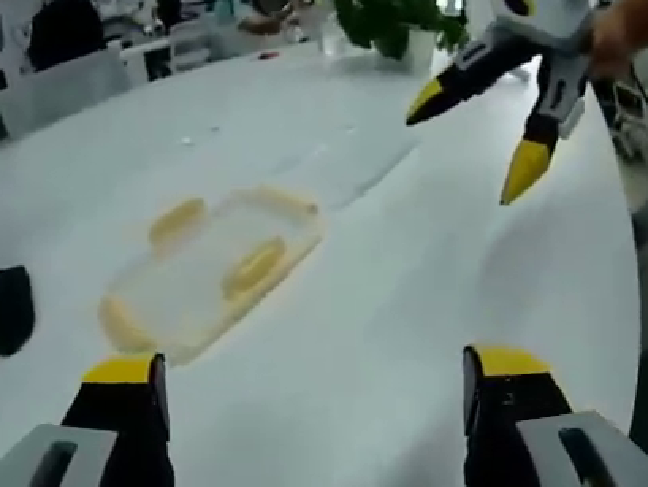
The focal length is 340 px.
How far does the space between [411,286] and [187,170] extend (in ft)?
0.987

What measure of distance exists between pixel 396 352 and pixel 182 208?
203 mm

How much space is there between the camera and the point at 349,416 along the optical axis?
0.172 meters

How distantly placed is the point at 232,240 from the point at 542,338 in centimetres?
26.1

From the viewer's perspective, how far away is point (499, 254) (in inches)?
10.28

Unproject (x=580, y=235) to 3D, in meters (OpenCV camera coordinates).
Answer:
(0.259, 0.002, 0.268)

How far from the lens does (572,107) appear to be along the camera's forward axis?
0.174 metres

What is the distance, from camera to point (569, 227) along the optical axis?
27.8 centimetres

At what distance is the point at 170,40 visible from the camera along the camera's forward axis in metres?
2.257

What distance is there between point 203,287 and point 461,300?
19.2cm

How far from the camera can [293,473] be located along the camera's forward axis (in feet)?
0.479

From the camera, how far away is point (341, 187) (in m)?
0.346

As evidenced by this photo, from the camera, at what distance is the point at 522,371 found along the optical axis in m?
0.084

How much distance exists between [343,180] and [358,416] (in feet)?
0.822

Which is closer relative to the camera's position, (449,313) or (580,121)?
(449,313)

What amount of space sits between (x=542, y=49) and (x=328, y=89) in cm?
50.6

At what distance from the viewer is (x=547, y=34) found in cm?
16.4

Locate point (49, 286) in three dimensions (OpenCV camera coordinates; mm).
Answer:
(-255, 51, 238)

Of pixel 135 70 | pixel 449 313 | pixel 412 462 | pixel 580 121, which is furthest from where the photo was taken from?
pixel 135 70

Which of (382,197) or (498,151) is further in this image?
(498,151)

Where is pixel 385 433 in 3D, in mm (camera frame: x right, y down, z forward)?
(34, 105, 162)

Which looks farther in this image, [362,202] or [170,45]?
[170,45]

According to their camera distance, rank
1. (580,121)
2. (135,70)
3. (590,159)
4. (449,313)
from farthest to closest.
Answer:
(135,70)
(580,121)
(590,159)
(449,313)
